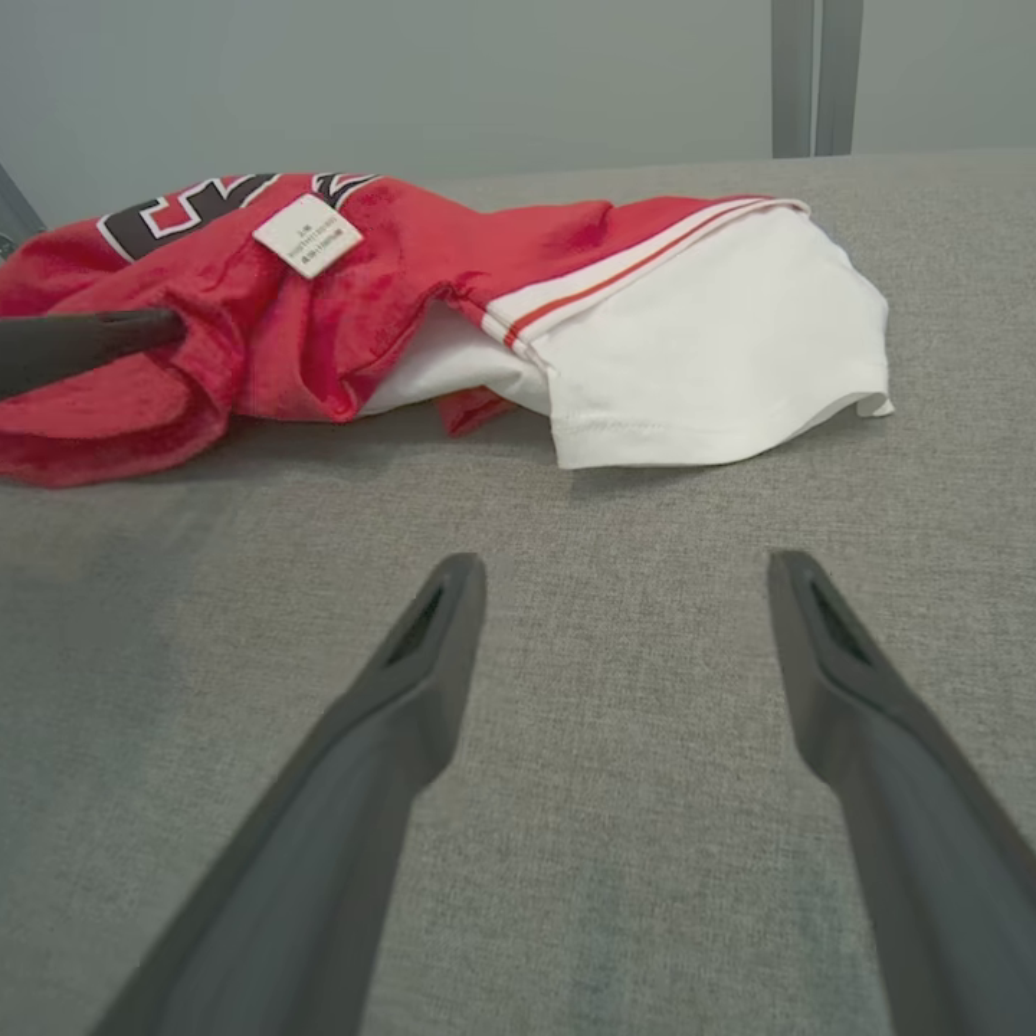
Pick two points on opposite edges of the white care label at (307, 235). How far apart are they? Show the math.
True size ≈ 2.6 cm
Edges: (283, 260), (333, 210)
Size in the image = √((333 − 283)² + (260 − 210)²) = 71 px
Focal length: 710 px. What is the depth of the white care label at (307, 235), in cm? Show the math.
Depth = focal length × true size ÷ size in the image = 710 × 2.6 ÷ 71 = 26.0 cm
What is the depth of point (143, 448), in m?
0.28
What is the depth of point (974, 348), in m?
0.26
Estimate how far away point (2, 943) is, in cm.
19.8
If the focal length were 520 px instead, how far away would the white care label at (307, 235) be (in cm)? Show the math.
Depth = focal length × true size ÷ size in the image = 520 × 2.6 ÷ 71 = 19.0 cm
